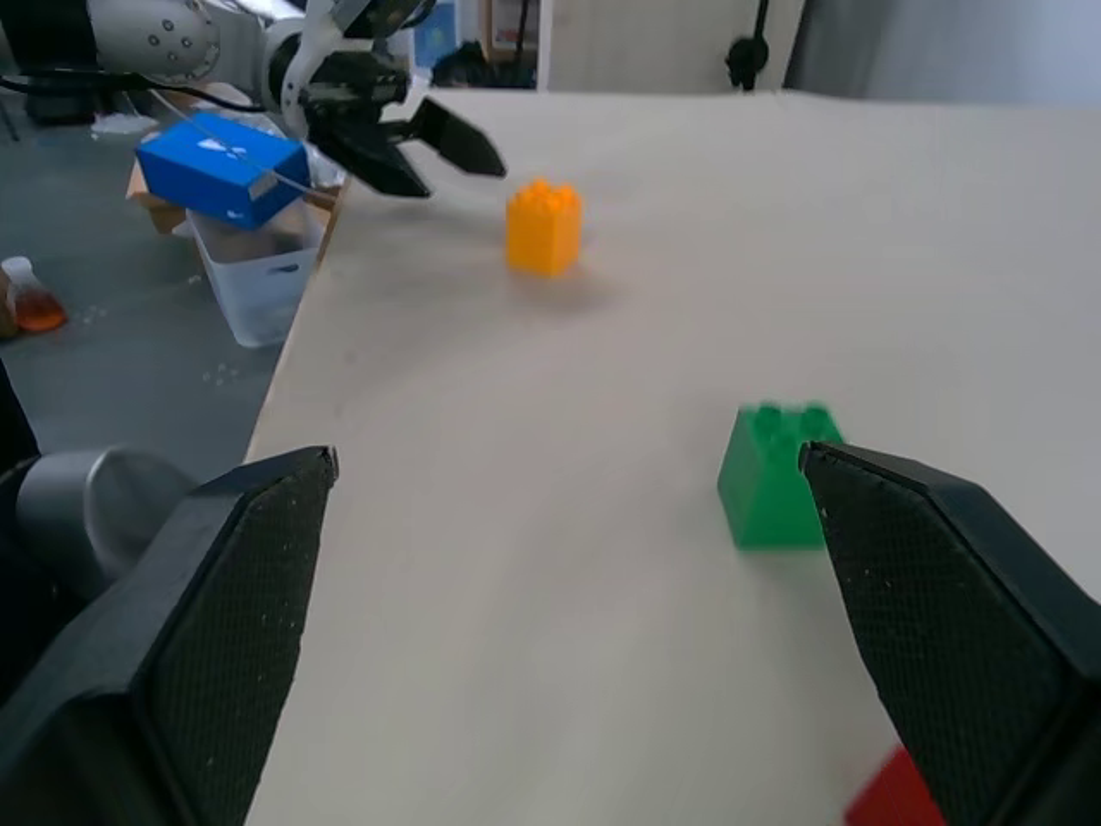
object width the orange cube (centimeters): 3.9
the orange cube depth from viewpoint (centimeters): 34.8
